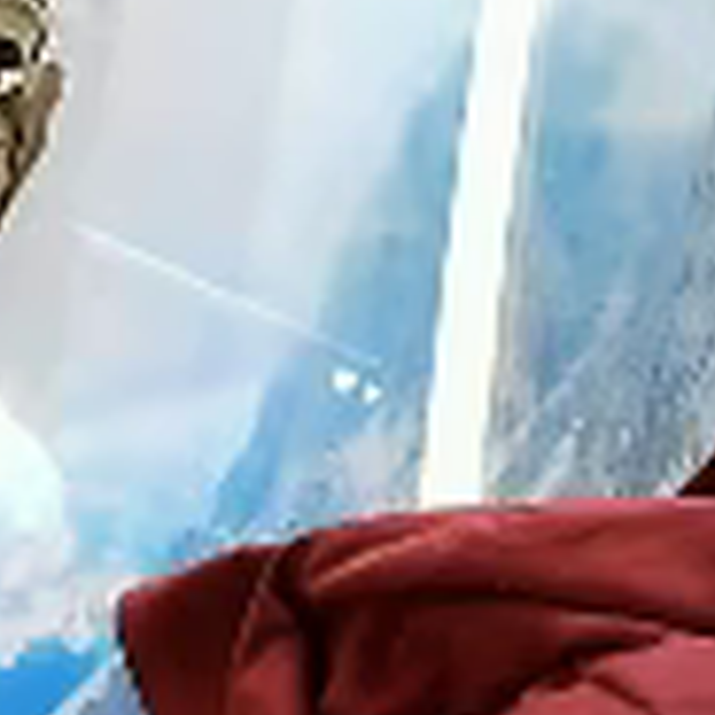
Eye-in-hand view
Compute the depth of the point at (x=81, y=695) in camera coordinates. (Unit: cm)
80.1 cm

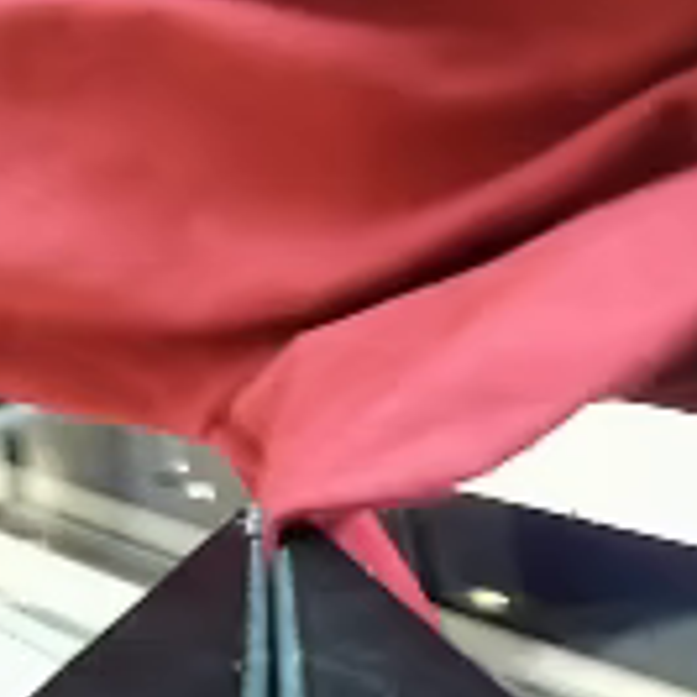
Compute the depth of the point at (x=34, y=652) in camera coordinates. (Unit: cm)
48.0 cm

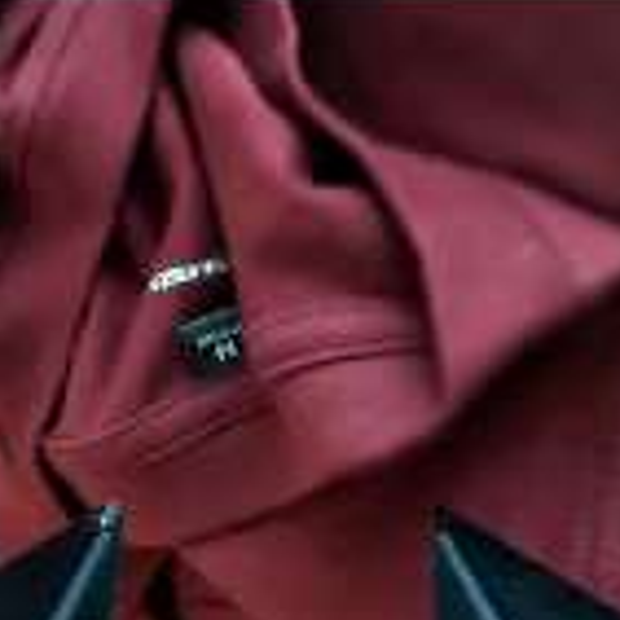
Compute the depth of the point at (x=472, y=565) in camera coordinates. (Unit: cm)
13.9 cm

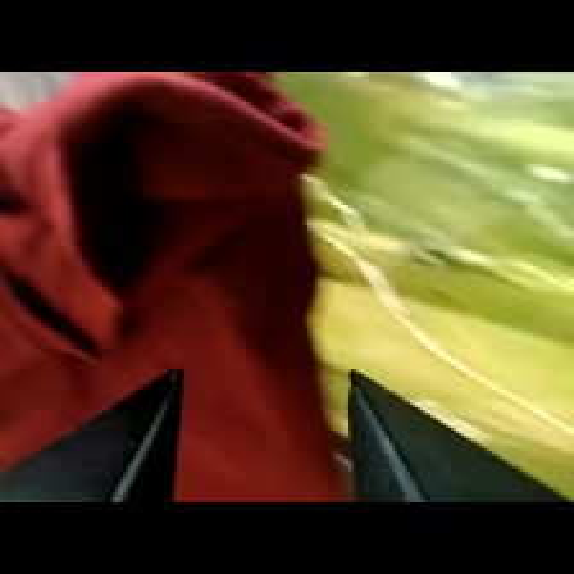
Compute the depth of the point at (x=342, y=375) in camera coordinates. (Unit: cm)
19.9 cm

